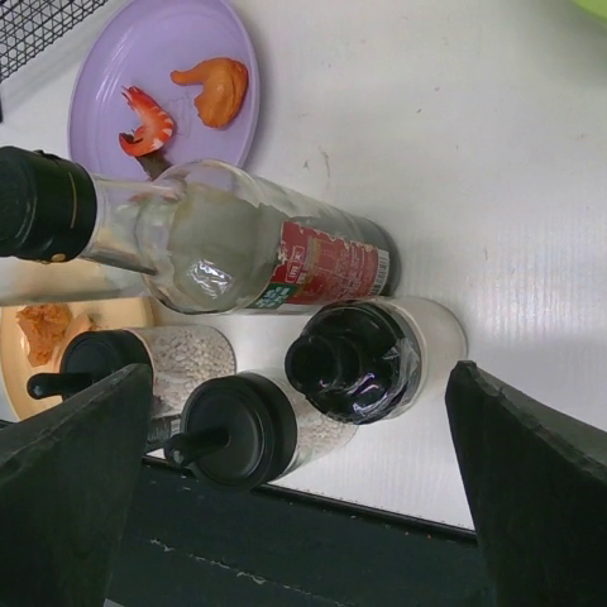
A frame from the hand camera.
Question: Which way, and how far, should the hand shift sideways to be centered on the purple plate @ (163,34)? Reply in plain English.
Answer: Centering the tool tip on the purple plate calls for a sideways translation of 11.4 cm to the left.

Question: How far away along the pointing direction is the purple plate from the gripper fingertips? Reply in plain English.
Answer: To be level with the purple plate, the gripper must still advance 37.4 cm.

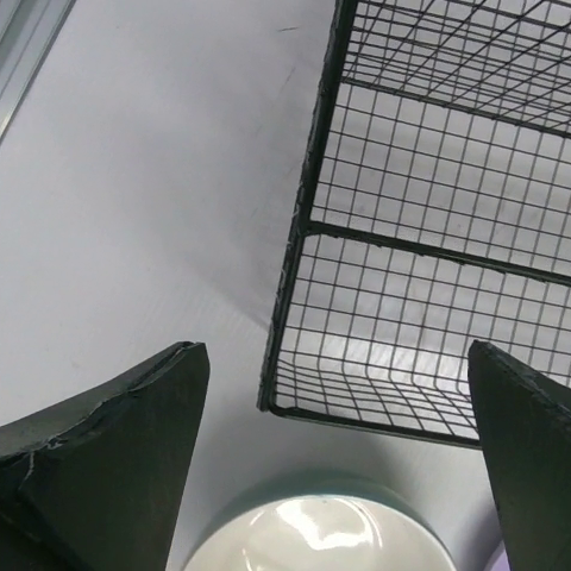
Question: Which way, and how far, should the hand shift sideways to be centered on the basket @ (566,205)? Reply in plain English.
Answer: Centering the tool tip on the basket calls for a sideways translation of 14.3 cm to the right.

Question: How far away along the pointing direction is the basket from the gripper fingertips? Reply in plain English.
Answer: To be level with the basket, the gripper must still advance 16.8 cm.

